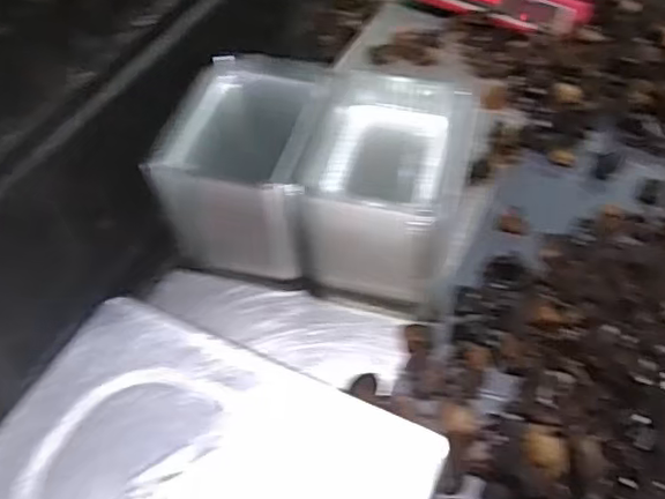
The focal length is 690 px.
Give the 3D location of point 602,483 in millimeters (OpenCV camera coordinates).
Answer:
(213, 181, 541)

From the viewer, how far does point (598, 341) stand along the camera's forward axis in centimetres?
61.7

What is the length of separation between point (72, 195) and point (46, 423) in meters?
0.173

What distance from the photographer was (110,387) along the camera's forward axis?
1.733 ft

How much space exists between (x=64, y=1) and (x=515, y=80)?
1.927ft

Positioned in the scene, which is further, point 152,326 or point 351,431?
point 152,326

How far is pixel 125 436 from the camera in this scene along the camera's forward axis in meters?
0.508

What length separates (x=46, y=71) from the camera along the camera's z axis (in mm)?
498

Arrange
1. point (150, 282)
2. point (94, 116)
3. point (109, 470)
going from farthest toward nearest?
point (150, 282) → point (94, 116) → point (109, 470)

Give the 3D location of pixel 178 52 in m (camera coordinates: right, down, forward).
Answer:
(-0.138, -0.181, 0.621)

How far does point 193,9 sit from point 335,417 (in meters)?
0.378

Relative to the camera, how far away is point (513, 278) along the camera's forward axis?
0.698 m

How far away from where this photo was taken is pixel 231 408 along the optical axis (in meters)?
0.521

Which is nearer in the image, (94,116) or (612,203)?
(94,116)

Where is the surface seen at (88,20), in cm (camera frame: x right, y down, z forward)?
(-18.1, -17.3, 51.5)

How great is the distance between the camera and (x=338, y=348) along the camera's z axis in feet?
2.177

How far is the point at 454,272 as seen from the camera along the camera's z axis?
727mm

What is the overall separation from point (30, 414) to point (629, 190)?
63.7 cm

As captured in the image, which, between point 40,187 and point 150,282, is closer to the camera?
point 40,187

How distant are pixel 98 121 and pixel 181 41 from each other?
0.377ft

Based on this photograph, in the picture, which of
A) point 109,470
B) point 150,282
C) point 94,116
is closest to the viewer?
point 109,470

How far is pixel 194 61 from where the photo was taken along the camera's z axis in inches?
25.62
